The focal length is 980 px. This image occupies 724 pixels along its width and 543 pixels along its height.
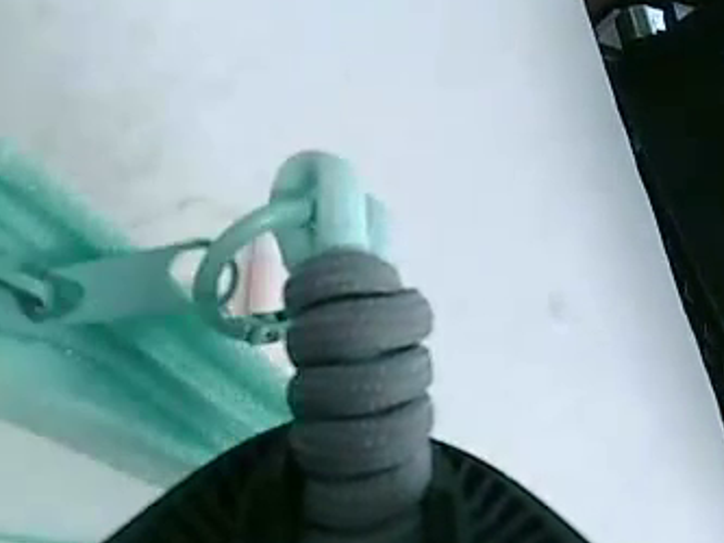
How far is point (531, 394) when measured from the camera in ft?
1.52

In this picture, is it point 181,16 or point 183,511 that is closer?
point 183,511

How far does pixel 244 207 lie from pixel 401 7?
14.7cm

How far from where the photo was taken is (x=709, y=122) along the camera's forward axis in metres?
0.68

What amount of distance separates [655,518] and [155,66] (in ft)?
1.06

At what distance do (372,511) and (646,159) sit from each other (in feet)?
2.15

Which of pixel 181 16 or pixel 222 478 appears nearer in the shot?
pixel 222 478

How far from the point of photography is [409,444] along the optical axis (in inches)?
4.87

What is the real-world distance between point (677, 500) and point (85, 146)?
339 mm

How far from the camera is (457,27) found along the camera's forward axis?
0.50 m

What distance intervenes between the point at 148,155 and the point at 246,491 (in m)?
0.28

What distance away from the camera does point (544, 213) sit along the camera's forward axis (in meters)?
0.50

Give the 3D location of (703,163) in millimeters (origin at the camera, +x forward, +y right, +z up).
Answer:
(691, 242, 76)

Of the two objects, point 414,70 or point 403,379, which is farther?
point 414,70

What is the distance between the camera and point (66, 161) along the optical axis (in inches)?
14.17

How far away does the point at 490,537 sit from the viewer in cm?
11.1

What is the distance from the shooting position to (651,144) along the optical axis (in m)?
0.73

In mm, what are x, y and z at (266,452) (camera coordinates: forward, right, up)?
(129, -13, -24)

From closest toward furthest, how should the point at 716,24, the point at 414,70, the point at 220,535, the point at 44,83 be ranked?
the point at 220,535, the point at 44,83, the point at 414,70, the point at 716,24

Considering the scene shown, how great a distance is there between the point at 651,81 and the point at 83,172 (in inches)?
19.79

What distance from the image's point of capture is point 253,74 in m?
0.42

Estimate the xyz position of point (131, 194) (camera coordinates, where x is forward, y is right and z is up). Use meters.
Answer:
(0.372, -0.086, 0.029)

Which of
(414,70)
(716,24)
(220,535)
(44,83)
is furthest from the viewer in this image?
(716,24)
